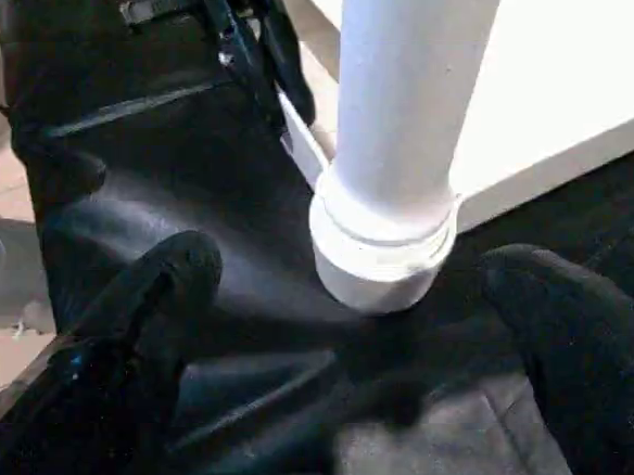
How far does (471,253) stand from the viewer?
0.181 m

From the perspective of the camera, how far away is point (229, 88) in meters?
0.258

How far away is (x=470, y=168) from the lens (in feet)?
0.686

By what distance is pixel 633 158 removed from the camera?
207 millimetres

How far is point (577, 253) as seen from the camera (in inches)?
7.01

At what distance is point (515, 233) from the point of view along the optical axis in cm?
18.6

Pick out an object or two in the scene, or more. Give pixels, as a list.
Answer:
- socket [384,248]
